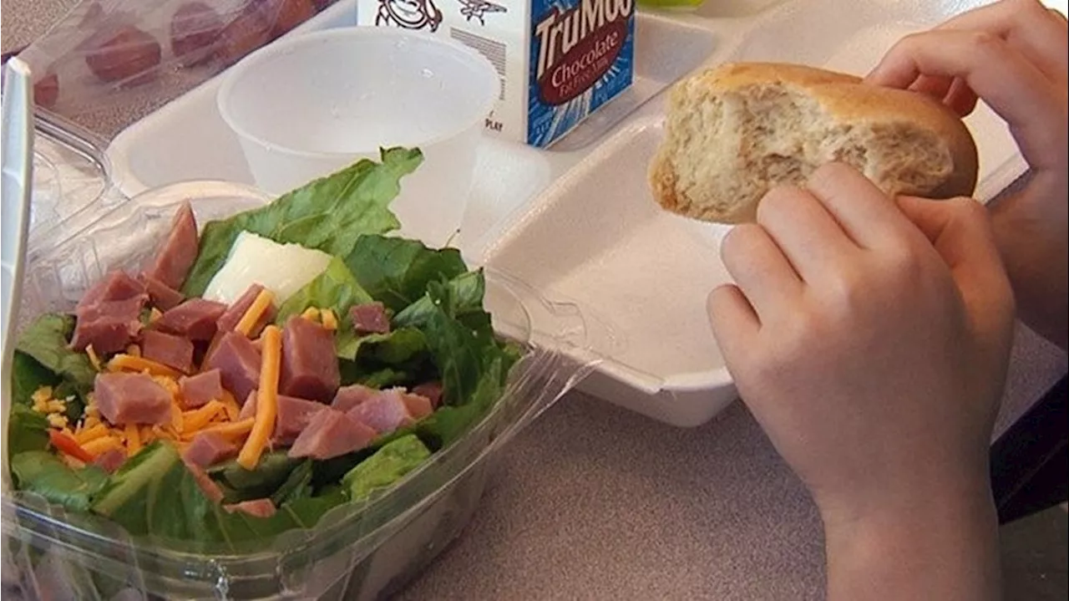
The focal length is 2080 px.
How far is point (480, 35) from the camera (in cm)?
77.0
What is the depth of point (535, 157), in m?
0.792
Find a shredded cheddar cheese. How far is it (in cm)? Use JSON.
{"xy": [264, 399], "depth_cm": 58.6}
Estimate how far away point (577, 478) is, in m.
0.646
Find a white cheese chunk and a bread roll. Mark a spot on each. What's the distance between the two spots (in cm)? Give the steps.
White cheese chunk: at (265, 268), depth ~ 64.0 cm
Bread roll: at (800, 137), depth ~ 58.9 cm
Offset across the image ~ 16.2 cm
Depth offset = 64.0 - 58.9 = 5.1 cm
Straight-line distance = sqrt(offset across the image**2 + depth offset**2) = sqrt(16.2**2 + 5.1**2) = 17.0 cm
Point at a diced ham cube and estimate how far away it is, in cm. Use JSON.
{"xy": [331, 436], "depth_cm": 57.2}
